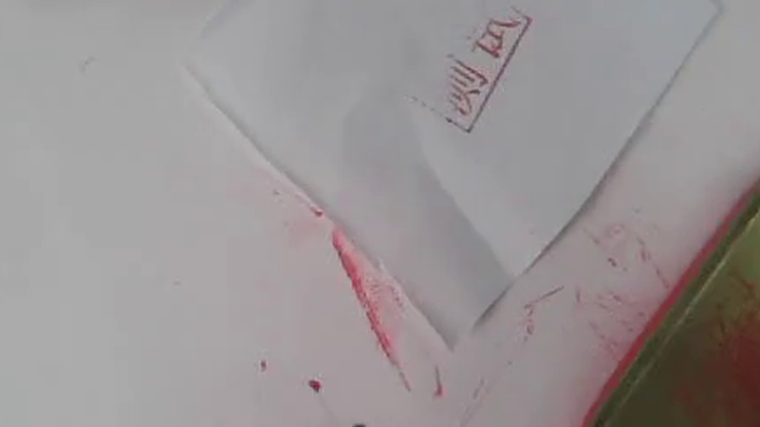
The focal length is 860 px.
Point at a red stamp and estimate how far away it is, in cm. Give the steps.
Pixel: (475, 72)
Edges: (446, 119), (504, 15)
Apparent span = √((504 − 446)² + (119 − 15)²) = 119 px
Physical span ≈ 3.6 cm
Depth = focal length × physical span / apparent span = 860 × 3.6 / 119 = 26.0 cm
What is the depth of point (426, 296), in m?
0.241
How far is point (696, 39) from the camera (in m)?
0.265
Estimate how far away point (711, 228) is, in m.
0.263
